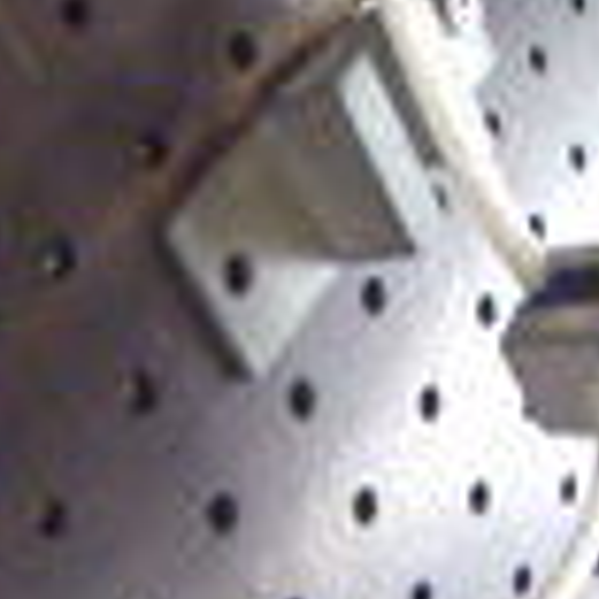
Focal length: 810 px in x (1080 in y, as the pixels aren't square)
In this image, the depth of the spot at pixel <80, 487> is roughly 0.142 m.
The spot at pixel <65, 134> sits 0.141 m from the camera.
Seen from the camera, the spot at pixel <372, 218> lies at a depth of 0.151 m.
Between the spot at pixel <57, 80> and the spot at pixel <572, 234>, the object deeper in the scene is the spot at pixel <572, 234>.
